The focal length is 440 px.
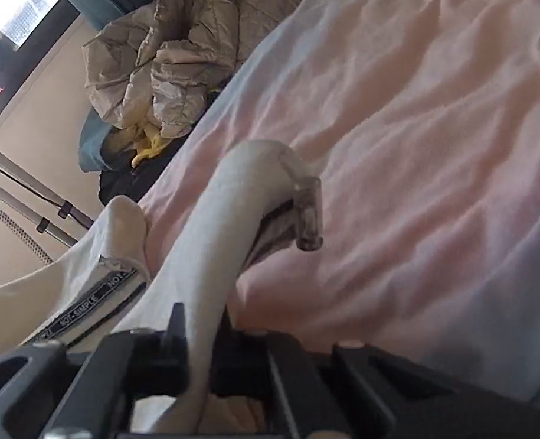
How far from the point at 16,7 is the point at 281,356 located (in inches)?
71.28

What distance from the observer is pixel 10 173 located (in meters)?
1.068

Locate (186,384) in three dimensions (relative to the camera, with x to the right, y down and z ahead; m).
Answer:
(-0.017, 0.034, 0.086)

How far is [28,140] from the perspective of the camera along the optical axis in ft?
4.841

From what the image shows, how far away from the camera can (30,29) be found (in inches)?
55.56

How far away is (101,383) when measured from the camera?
69 mm

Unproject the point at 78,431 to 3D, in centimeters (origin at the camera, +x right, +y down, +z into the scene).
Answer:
(-2.7, 3.1, 5.5)

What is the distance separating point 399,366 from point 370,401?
0.60 inches

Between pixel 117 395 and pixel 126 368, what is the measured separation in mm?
11

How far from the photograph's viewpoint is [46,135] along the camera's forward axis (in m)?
1.483

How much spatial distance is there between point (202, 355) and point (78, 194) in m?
1.637

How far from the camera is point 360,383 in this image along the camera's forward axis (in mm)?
75

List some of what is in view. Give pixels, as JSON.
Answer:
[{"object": "bed", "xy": [474, 133]}]

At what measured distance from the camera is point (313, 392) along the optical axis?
0.237ft

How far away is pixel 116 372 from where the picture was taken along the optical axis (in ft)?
0.243
